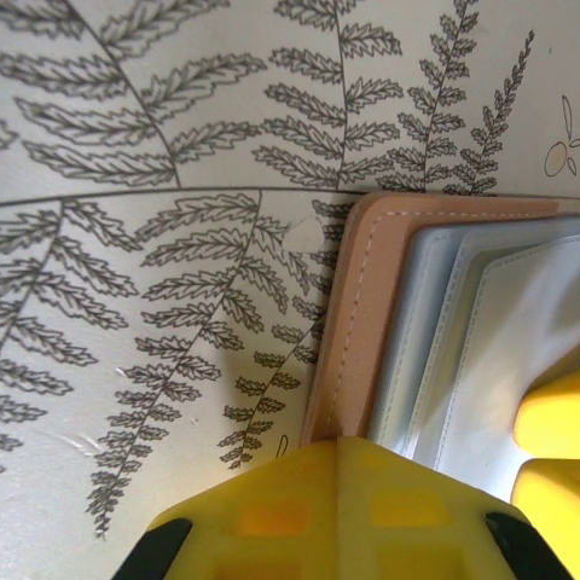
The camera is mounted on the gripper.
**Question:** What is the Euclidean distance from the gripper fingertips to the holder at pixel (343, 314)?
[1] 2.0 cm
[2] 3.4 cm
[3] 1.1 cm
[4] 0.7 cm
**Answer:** [2] 3.4 cm

